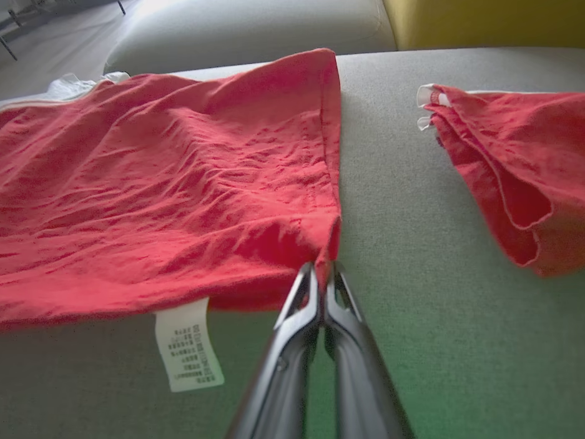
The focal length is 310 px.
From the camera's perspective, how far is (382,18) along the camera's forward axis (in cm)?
50.5

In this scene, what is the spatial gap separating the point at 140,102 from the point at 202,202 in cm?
15.4

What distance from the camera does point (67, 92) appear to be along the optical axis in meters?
0.410

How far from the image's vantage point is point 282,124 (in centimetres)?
23.9

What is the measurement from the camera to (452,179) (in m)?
0.205

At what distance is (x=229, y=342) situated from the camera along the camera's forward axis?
167 mm

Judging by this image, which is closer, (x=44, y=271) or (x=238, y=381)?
(x=238, y=381)

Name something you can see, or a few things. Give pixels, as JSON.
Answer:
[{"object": "label", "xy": [186, 347]}]

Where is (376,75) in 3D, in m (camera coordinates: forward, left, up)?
(0.309, -0.087, 0.148)

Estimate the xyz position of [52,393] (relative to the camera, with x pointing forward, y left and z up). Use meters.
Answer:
(0.171, 0.129, -0.094)

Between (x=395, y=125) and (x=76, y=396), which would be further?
(x=395, y=125)

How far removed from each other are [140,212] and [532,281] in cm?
23.8

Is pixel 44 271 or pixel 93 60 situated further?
pixel 93 60

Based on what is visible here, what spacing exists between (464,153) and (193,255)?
0.164m

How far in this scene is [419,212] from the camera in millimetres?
193

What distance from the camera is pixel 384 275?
0.172m

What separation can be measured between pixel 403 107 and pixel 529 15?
11.42 inches

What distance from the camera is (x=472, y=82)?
27.9 cm
